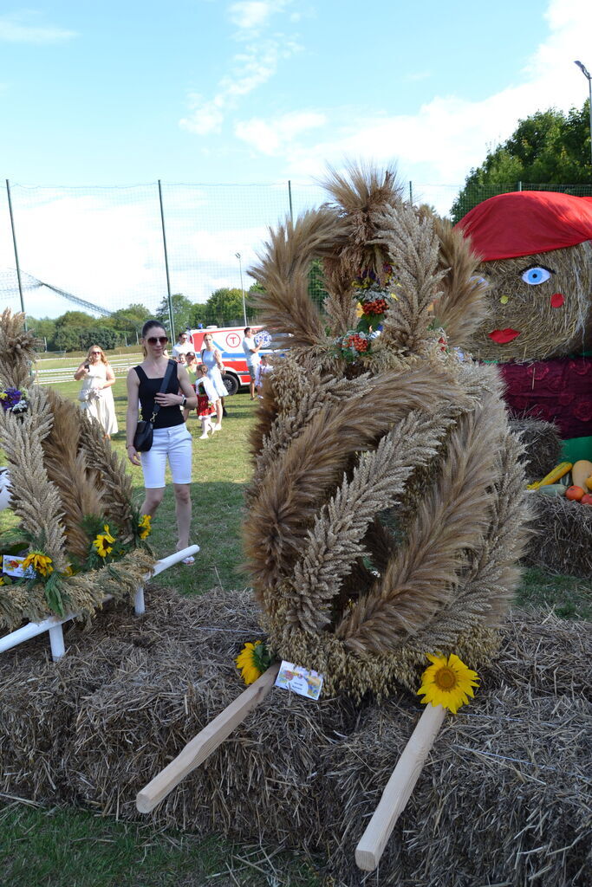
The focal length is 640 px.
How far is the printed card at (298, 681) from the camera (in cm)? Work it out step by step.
Edge pixels: (277, 673), (322, 690)
True span ≈ 15.7 cm
Span in pixels = √((322 - 277)² + (690 - 673)²) = 48 px
Depth = focal length × true span / span in pixels = 640 × 15.7 / 48 = 209.3 cm
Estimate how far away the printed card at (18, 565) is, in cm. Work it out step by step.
Edge pixels: (2, 572), (35, 572)
True span ≈ 14.1 cm
Span in pixels = 35 - 2 = 33 px
Depth = focal length × true span / span in pixels = 640 × 14.1 / 33 = 273.5 cm
